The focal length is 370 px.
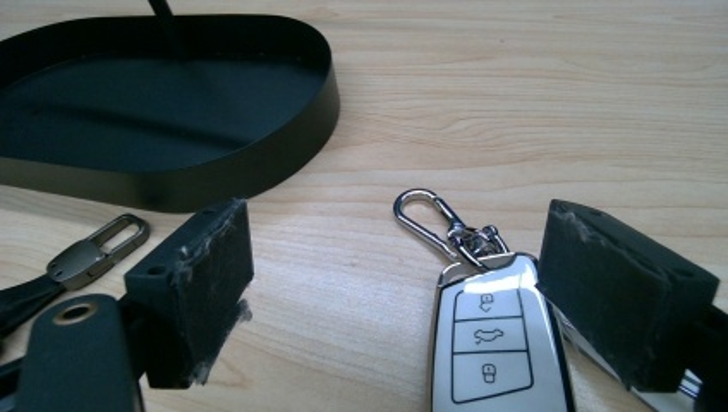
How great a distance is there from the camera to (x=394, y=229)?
167 mm

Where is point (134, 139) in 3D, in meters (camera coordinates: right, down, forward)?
(-0.145, -0.042, 0.236)

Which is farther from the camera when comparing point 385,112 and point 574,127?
point 385,112

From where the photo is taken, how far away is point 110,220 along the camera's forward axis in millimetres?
193

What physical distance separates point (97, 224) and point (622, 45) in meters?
0.33

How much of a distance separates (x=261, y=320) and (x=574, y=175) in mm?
153

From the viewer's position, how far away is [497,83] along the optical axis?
0.755 feet

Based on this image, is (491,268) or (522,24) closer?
(491,268)

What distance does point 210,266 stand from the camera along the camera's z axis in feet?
0.25

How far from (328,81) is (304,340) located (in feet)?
0.43

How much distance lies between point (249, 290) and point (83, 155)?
0.16m

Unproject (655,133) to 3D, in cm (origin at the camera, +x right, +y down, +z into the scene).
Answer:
(14.7, -3.7, 18.6)

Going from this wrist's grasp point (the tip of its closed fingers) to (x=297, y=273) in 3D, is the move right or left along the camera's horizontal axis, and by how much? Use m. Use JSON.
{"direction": "left", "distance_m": 0.036}

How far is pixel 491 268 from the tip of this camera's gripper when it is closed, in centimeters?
4.1

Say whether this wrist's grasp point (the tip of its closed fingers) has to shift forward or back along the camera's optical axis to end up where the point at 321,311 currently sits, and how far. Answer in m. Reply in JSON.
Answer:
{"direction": "forward", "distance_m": 0.033}

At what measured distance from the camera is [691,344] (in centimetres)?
6.3

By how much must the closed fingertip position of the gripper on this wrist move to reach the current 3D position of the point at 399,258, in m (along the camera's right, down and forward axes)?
(0.006, 0.016, 0.045)

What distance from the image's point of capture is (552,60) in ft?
0.78

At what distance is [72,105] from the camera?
0.889 ft

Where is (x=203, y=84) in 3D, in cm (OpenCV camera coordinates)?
(-11.5, -8.7, 26.8)

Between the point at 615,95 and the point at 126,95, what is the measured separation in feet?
1.06

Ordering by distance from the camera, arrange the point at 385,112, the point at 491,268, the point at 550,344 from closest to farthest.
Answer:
the point at 550,344 < the point at 491,268 < the point at 385,112

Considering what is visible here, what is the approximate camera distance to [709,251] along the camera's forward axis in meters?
0.14

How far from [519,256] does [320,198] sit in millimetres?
96

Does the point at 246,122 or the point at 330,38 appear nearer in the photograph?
the point at 246,122

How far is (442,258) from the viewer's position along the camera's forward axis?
15.5 centimetres

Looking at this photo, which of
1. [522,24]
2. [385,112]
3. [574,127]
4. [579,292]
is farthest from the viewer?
[522,24]
